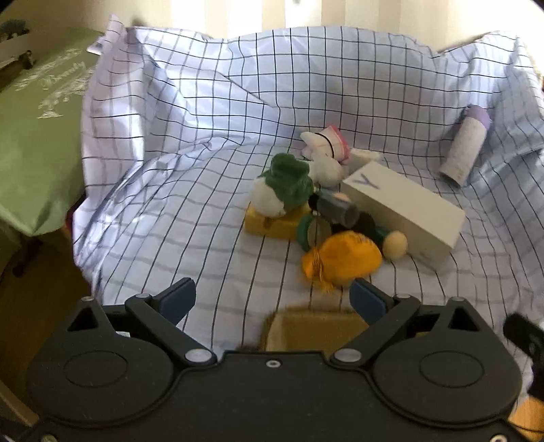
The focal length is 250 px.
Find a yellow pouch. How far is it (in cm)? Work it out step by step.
Position in the image: (346, 257)
Opposite edges: (303, 272), (376, 245)
Size in the image = sqrt((376 - 303)^2 + (272 - 245)^2) = 78 px
Physical size: about 8.3 cm
Distance = focal length * physical size / size in the image = 250 * 8.3 / 78 = 26.6 cm
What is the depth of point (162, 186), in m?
0.400
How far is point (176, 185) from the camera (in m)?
0.387
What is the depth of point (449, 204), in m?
0.302
